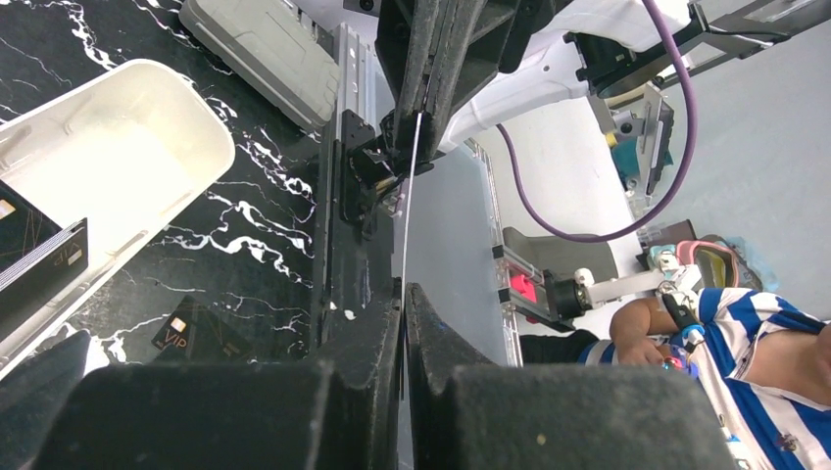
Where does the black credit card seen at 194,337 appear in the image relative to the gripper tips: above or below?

In the image, the black credit card seen at 194,337 is below the gripper tips.

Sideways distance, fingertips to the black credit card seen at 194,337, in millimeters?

The arm's lateral step to align the jaws with the black credit card seen at 194,337 is 186 millimeters left.

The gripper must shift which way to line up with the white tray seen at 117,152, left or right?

From the hand's current position, the white tray seen at 117,152 is to the left.

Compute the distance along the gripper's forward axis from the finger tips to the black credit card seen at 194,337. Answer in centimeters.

The axial distance from the jaws to the black credit card seen at 194,337 is 8.9 centimeters.

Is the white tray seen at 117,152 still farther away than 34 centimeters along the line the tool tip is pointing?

no

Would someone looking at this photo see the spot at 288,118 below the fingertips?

No.

